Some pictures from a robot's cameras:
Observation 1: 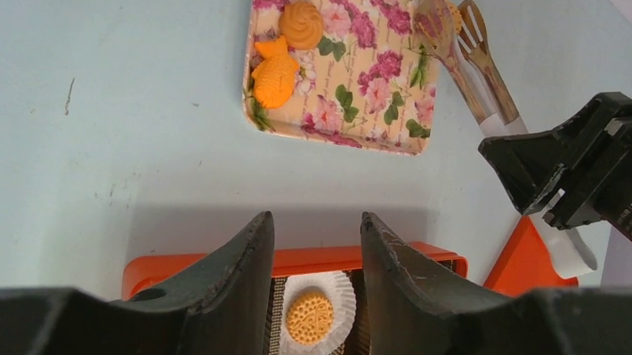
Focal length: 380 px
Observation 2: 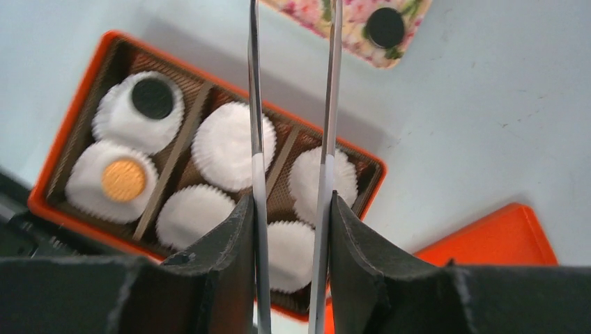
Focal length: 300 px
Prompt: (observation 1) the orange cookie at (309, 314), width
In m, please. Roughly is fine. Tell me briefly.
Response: roughly 0.05 m

